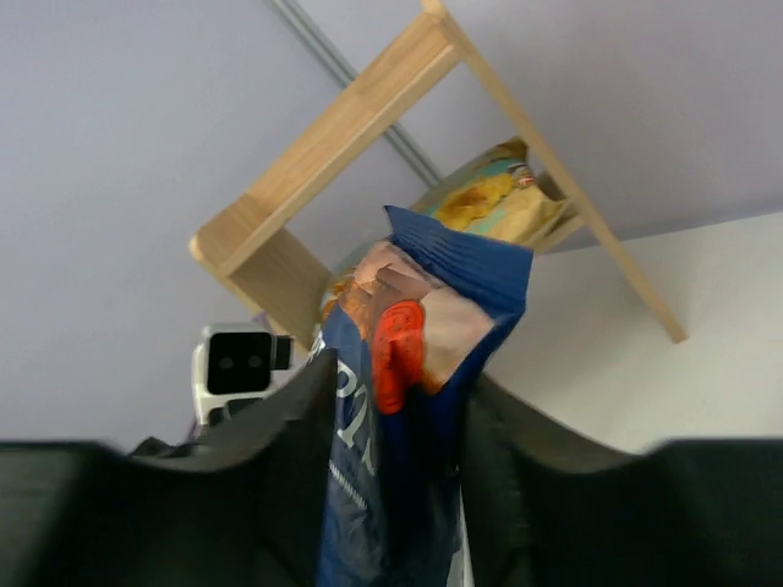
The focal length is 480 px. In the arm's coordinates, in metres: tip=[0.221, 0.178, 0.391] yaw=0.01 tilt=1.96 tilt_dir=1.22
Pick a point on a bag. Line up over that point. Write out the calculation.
Bag: at (433, 299)
Spot straight below the gripper: (390, 361)
Error right in the picture ≈ 0.025 m
Error up in the picture ≈ -0.012 m (measured parallel to the ground, though from here the point appears above the landing spot)
Picture right, in the arm's axes = (cos(yaw), sin(yaw)) = (cos(0.01), sin(0.01)) = (1.000, 0.010)
Picture up, in the arm's axes = (-sin(yaw), cos(yaw)) = (-0.010, 1.000)
Move = error right * picture right + error up * picture up = 0.025 * (1.000, 0.010) + (-0.012) * (-0.010, 1.000) = (0.025, -0.012) m
Goal = tip + move = (0.221, 0.178) + (0.025, -0.012) = (0.246, 0.166) m
Length of the move = sqrt(0.025^2 + (-0.012)^2) = 0.028 m
Already lined up (within 0.02 m)? 0.028 >= 0.02, so no
